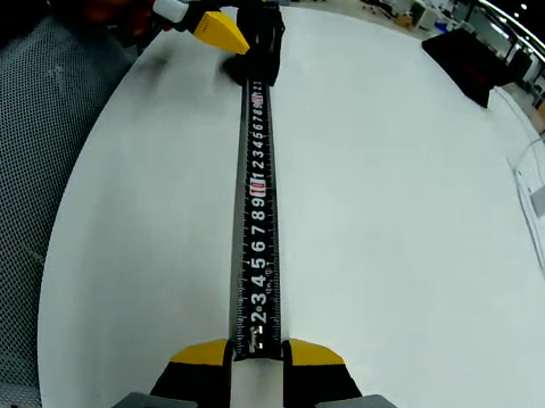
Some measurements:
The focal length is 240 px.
Set the gripper width for the tape measure: how wide is it?
Options: 1 inch | 7 inches | 2 inches | 3 inches
1 inch
please estimate depth for the tape measure
Options: 3 inches | 5 inches
5 inches
